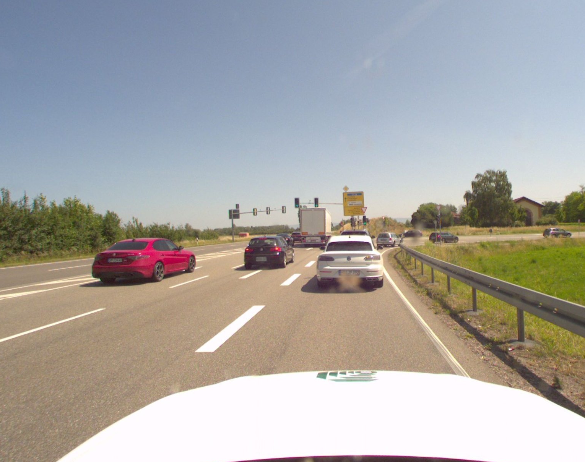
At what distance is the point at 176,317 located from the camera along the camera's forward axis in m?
7.25

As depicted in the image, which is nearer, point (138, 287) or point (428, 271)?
point (138, 287)

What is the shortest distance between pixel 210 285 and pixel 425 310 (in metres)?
6.81

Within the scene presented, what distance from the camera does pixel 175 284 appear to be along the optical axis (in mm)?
12195

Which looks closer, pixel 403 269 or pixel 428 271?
pixel 428 271

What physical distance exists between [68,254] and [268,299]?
26.2 metres

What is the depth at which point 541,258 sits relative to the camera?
30.5 m

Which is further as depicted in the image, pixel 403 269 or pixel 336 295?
pixel 403 269

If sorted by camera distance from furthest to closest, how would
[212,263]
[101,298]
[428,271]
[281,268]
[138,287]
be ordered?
[212,263], [281,268], [428,271], [138,287], [101,298]

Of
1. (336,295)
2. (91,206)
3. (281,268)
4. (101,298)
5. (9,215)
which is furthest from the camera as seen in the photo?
(91,206)

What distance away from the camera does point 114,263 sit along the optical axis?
38.4 feet

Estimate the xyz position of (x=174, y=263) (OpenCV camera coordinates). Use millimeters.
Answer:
(-4203, 1171, 14294)

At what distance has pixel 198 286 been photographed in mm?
11393

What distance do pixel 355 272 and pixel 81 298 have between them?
6.89 m

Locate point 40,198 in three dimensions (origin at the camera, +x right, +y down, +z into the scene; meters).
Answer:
(-18.61, -2.43, 30.77)

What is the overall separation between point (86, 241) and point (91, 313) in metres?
28.1

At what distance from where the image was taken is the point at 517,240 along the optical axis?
154 ft

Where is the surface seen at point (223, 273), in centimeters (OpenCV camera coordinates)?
(-255, 164, 1483)

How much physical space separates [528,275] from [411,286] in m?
16.6

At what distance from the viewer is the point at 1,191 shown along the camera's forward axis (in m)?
26.9

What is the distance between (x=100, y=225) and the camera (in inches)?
1315

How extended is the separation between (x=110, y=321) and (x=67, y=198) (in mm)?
30918

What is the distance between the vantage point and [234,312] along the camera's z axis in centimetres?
745
